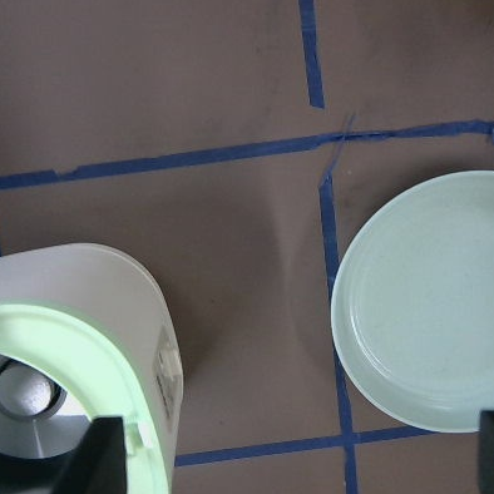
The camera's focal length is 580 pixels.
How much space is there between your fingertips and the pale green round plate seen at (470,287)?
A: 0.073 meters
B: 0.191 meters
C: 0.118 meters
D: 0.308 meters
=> D
